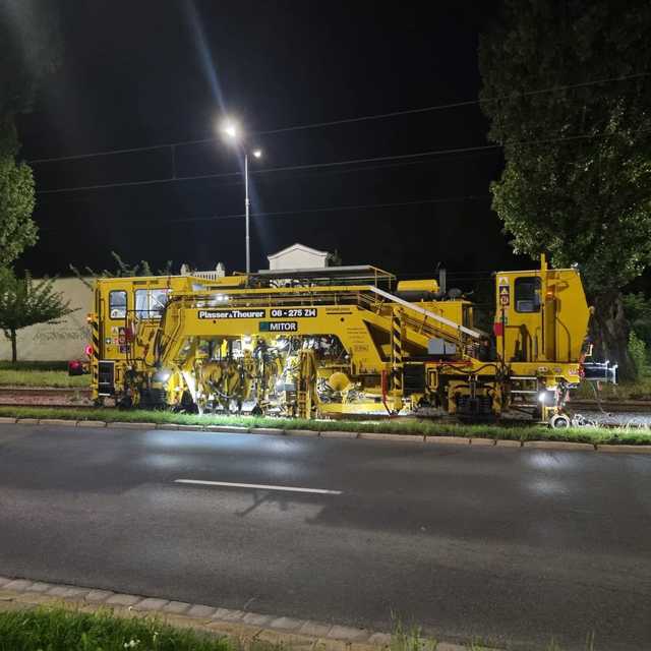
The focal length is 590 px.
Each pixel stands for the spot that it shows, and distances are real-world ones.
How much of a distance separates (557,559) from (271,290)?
29.4ft

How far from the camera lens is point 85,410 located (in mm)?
13398

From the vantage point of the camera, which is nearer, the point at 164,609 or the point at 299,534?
the point at 164,609

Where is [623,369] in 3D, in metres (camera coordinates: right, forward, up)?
(9.91, 19.75, -1.47)

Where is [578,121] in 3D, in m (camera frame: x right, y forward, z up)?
(7.37, 17.28, 5.94)

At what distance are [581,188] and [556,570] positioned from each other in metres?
15.1

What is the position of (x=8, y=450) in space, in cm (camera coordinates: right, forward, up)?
(-529, 990, -208)

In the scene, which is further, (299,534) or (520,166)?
(520,166)

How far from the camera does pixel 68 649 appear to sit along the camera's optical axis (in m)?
3.37

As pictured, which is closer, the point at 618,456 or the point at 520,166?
the point at 618,456

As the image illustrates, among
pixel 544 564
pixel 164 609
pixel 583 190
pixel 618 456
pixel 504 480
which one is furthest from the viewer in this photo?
pixel 583 190

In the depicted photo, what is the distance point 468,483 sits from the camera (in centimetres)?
753

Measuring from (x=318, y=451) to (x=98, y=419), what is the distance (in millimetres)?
5273

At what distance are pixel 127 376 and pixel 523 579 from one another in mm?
11382

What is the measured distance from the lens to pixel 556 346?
1178 centimetres

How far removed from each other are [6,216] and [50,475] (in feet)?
76.7

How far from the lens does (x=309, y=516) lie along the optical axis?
6277 millimetres

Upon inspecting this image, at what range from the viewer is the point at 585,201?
1758 cm

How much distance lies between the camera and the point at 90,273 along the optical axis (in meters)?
32.4

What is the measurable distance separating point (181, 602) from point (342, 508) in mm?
2550

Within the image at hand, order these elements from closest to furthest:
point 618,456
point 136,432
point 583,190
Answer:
1. point 618,456
2. point 136,432
3. point 583,190

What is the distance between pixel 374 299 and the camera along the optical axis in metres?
12.6

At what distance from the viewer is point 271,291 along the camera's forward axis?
12930 millimetres
